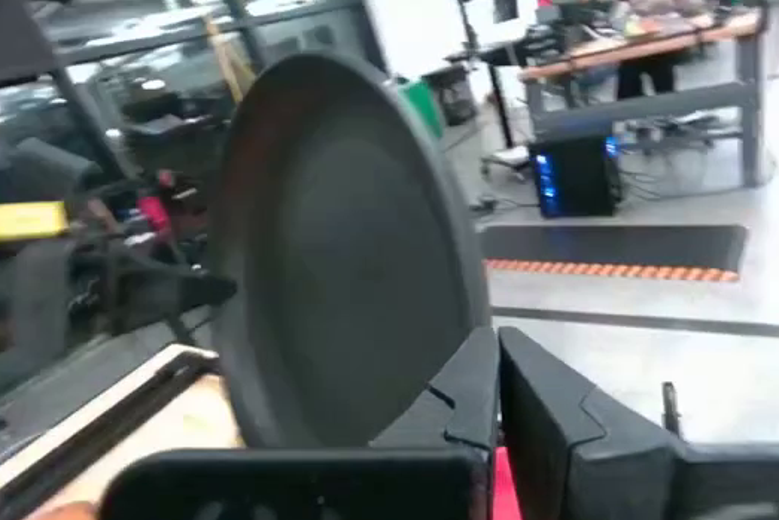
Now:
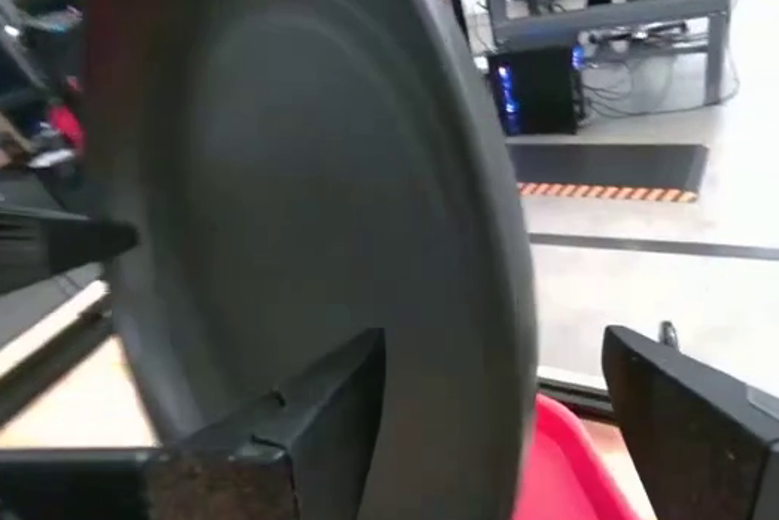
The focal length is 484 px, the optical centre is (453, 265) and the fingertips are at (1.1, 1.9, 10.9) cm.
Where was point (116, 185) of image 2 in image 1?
[228, 248]
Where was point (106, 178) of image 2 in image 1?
[222, 242]
